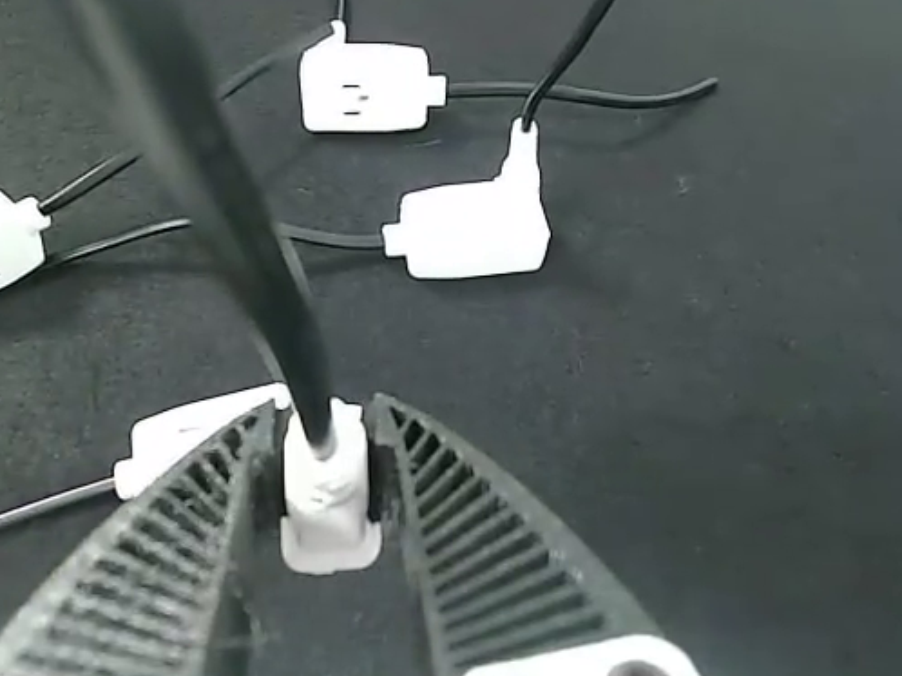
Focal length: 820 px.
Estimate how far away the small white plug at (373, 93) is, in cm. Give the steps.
Actual size ≈ 3.2 cm
Endpoints: (373, 44), (373, 131)
Size in pixels = 131 - 44 = 87 px
Depth = focal length · actual size / size in pixels = 820 · 3.2 / 87 = 30.2 cm
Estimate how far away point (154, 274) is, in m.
0.291
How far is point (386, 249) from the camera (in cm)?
29.2
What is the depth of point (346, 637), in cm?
22.6
